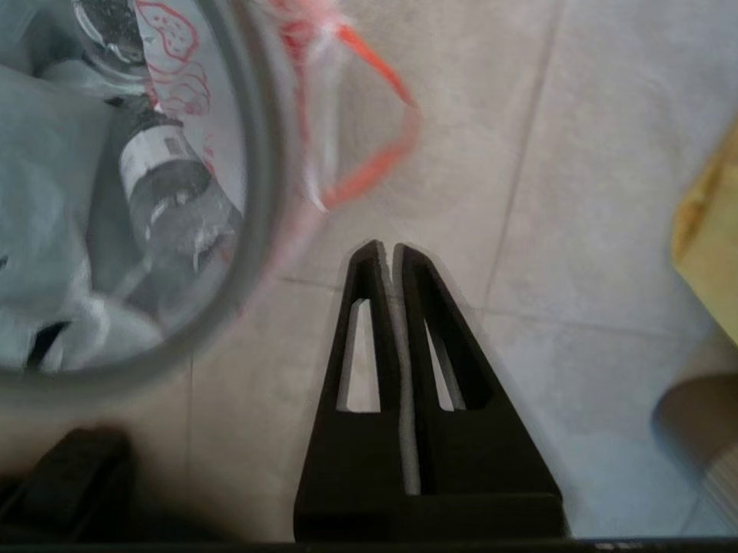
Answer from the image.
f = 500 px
proximity winner point (136, 348) vs point (373, 71): point (136, 348)
point (267, 64) distance from lens: 0.20 metres
point (141, 466) camera depth: 0.60 metres
est. distance point (570, 115) to point (267, 64): 0.34 metres
